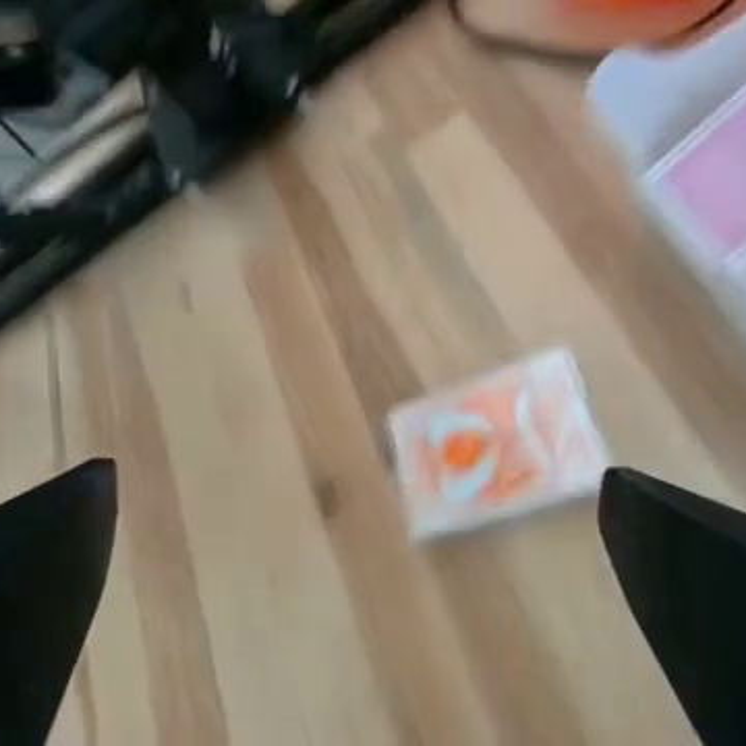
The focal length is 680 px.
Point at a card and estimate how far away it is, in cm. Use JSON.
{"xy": [496, 450], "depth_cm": 30.7}
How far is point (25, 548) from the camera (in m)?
0.078
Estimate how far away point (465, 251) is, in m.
0.375
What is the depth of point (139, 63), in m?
0.455
